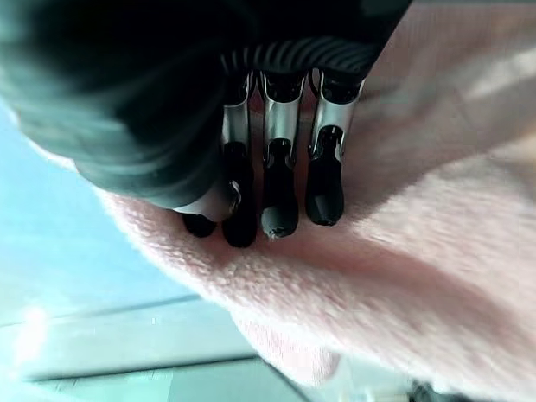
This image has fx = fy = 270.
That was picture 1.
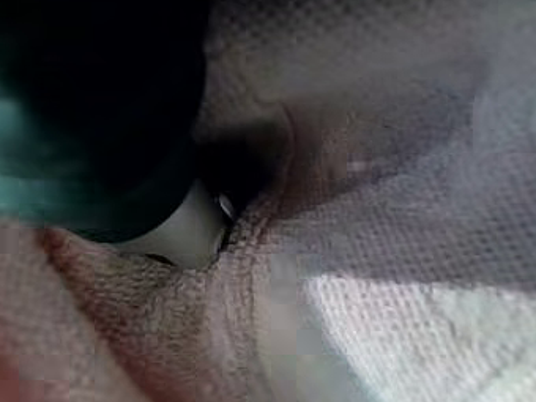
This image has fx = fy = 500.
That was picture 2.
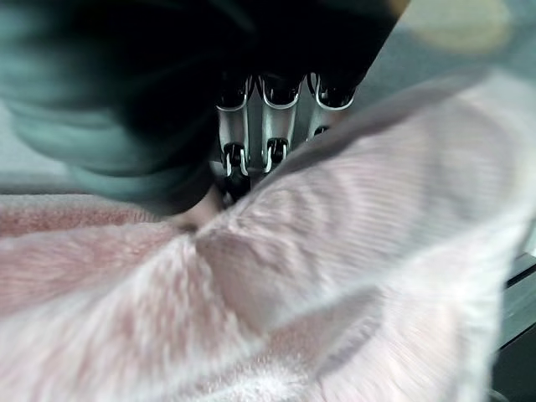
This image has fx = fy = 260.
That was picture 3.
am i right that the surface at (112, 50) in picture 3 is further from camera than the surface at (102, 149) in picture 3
no
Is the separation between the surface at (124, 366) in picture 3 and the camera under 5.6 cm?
no
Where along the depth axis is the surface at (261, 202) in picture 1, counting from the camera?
11.4 cm
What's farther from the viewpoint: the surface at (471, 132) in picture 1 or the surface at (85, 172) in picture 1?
the surface at (471, 132) in picture 1
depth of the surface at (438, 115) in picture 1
14.2 cm
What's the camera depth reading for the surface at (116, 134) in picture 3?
8.0 cm
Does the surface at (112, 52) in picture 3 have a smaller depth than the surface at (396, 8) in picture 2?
yes
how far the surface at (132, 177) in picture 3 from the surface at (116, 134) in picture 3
2.2 cm
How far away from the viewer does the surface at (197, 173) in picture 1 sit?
7.1 cm
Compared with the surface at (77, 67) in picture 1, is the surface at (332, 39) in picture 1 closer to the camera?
no
